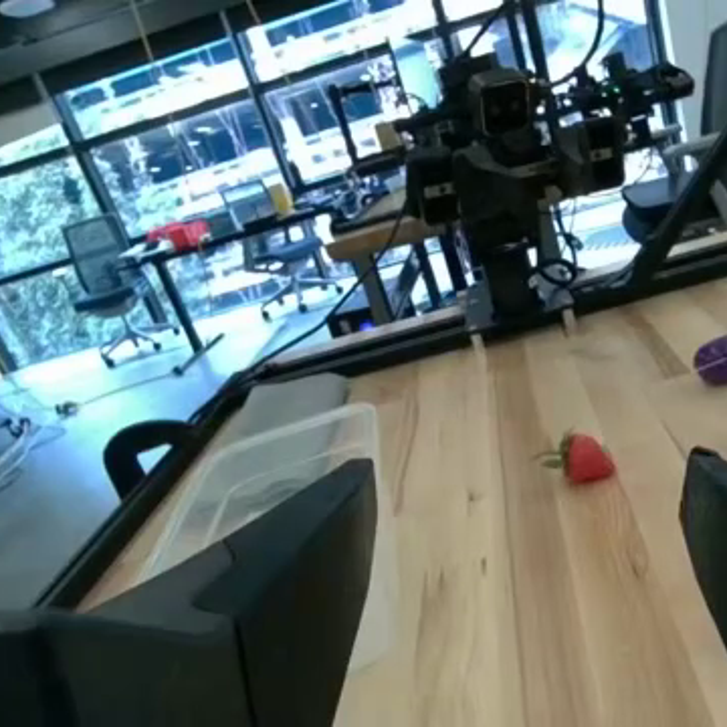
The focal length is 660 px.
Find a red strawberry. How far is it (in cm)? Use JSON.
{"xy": [580, 455], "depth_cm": 43.6}
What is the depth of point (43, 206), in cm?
430.7
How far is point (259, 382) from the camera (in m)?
0.82
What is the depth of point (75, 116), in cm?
412.3
